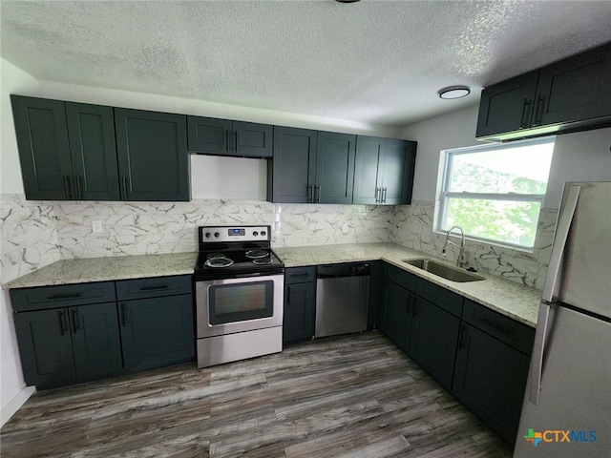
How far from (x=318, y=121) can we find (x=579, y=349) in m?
2.80

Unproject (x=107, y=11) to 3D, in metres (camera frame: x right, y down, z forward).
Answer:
(-0.98, -1.07, 1.25)

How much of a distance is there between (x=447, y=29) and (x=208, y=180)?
7.48 feet

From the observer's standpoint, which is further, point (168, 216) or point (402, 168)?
point (402, 168)

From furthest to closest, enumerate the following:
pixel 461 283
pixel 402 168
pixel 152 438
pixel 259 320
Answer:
pixel 402 168 → pixel 259 320 → pixel 461 283 → pixel 152 438

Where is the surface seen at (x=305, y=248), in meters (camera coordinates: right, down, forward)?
(0.01, 0.24, 3.07)

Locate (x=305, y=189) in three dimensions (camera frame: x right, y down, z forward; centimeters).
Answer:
(1, -43, 275)

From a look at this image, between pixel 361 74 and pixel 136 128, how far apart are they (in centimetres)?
189

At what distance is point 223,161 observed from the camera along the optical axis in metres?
2.69

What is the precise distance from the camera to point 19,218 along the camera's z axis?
193 cm

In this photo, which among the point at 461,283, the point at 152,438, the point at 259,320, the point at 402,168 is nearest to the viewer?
the point at 152,438

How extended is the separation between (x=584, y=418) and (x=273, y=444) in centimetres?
163

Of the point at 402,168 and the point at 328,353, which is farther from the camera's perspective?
the point at 402,168

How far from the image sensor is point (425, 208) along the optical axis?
3.02 m

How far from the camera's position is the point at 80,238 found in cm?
235

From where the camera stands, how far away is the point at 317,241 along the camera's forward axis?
321 centimetres

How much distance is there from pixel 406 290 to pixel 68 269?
2955 mm

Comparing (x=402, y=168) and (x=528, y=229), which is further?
(x=402, y=168)

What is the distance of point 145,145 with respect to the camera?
2199 mm

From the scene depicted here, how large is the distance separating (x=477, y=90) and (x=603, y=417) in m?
2.17

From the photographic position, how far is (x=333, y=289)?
2643 mm

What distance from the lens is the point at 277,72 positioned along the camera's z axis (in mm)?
1841

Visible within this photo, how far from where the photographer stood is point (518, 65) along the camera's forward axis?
1633 millimetres
